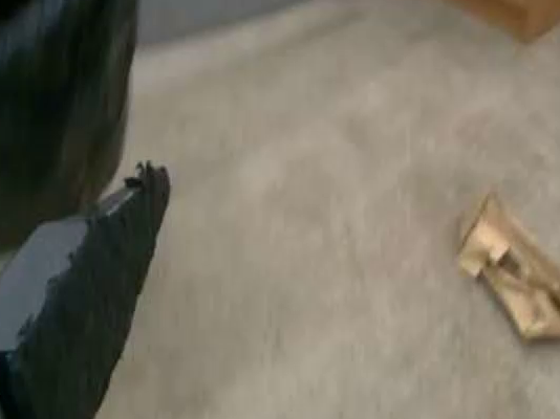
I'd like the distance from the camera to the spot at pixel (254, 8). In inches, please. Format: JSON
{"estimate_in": 38.8}
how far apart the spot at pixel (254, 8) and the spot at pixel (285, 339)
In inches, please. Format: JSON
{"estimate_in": 23.8}
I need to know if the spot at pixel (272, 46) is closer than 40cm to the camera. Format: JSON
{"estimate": false}
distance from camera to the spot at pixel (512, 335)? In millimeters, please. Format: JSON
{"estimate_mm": 544}
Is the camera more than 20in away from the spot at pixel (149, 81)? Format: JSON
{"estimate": true}
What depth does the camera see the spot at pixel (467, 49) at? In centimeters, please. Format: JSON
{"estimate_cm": 95.5}
